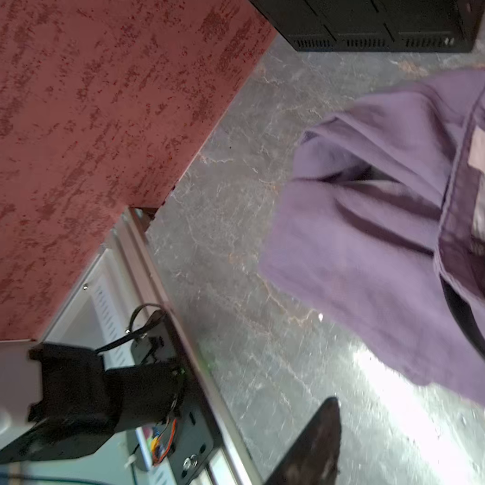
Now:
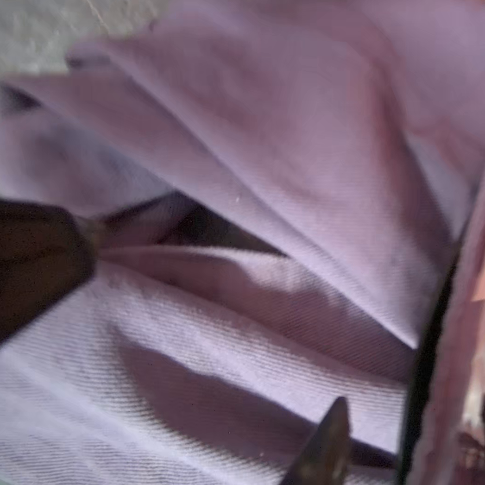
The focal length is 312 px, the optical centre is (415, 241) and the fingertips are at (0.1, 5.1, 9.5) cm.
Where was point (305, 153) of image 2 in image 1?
[403, 133]
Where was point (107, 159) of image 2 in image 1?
[331, 154]
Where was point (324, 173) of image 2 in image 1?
[410, 138]
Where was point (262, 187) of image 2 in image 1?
[387, 147]
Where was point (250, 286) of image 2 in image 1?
[381, 193]
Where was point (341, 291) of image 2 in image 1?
[418, 192]
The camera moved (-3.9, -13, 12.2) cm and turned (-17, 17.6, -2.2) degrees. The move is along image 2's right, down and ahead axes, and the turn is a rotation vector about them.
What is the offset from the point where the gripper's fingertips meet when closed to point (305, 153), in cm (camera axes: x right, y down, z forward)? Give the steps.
In image 1: (403, 133)
Lens distortion: small, but non-square pixels can throw off triangulation
Depth: about 12.4 cm
Right of the camera: about -4.4 cm
Down from the camera: about -3.3 cm
From the fingertips = (right, down, depth) - fingertips = (-4.4, -3.3, 12.4) - (0.1, 5.1, 9.5) = (-4.5, -8.4, 2.9) cm
Is that point where the fingertips would close? no
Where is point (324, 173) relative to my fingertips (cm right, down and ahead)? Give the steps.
In image 1: (410, 138)
Lens distortion: small, but non-square pixels can throw off triangulation
Depth: about 12.3 cm
Right of the camera: about -3.6 cm
Down from the camera: about -2.5 cm
From the fingertips = (right, down, depth) - fingertips = (-3.6, -2.5, 12.3) - (0.1, 5.1, 9.5) = (-3.7, -7.6, 2.8) cm
Is that point where the fingertips would close? no
